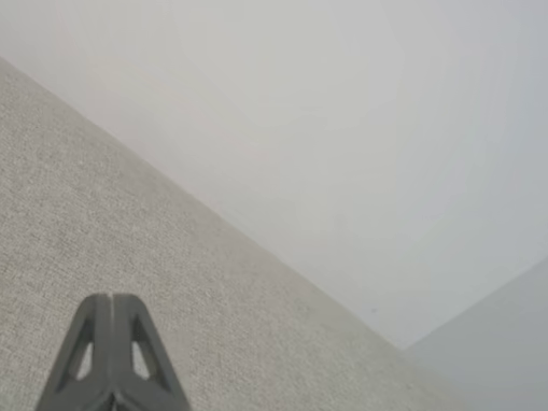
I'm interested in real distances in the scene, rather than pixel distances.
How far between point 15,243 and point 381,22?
20.80 inches

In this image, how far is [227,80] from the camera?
2.137 feet

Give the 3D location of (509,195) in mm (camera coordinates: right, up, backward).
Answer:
(299, 10, -796)

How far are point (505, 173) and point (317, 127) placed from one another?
0.838 feet

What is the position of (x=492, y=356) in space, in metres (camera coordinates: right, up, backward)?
(0.354, -0.254, -0.972)

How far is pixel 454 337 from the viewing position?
93.7 cm

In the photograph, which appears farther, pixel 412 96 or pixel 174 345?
pixel 412 96

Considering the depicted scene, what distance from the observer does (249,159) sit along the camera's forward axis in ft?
2.315

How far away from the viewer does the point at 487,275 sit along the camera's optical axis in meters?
0.858

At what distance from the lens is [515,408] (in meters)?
1.043

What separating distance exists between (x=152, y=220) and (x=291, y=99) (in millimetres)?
362

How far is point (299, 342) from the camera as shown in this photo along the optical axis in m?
0.390

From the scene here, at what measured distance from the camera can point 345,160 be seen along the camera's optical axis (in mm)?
732

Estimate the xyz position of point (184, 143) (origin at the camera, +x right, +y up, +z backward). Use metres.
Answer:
(-0.112, 0.081, -0.679)

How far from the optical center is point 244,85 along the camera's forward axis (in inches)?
25.97

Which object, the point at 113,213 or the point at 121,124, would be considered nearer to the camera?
the point at 113,213

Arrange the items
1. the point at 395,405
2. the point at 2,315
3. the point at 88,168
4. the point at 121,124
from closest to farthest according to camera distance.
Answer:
the point at 2,315 → the point at 88,168 → the point at 395,405 → the point at 121,124

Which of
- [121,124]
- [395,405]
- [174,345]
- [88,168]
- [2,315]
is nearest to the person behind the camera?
[2,315]

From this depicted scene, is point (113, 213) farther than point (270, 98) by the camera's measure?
No

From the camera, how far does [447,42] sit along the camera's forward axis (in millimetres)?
680

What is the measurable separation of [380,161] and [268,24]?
231mm

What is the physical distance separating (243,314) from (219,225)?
0.125 meters

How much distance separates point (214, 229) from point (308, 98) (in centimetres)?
29.2
